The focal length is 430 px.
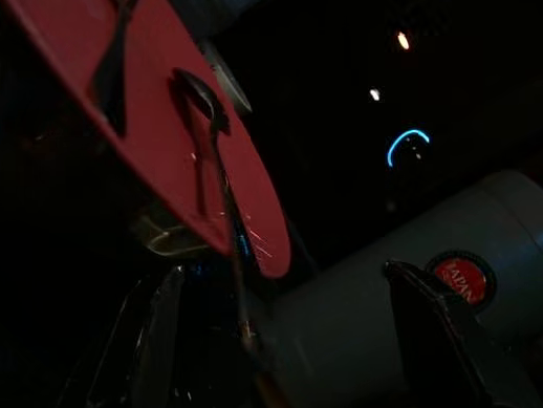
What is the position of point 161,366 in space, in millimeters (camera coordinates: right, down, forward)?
(-23, 33, 85)

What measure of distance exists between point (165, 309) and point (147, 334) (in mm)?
11

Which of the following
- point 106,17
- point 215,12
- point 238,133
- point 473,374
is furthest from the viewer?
point 215,12

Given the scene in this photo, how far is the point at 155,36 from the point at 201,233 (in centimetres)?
16.5

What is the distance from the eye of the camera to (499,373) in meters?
0.07

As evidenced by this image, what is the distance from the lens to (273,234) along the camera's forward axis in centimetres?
22.0

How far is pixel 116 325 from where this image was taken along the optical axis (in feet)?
0.25

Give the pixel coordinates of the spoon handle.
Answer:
[239, 291]

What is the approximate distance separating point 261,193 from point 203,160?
0.05 metres

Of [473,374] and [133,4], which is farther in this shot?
[133,4]

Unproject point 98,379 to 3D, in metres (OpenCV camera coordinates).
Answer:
(-0.028, 0.028, 0.067)

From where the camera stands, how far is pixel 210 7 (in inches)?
13.94

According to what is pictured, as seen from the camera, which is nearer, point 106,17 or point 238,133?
point 106,17

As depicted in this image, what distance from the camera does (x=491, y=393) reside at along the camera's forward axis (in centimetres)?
6.6

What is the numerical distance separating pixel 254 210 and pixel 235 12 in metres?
0.22

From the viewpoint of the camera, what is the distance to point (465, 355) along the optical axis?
7.3cm

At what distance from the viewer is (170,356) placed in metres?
0.09

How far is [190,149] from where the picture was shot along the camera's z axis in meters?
0.20
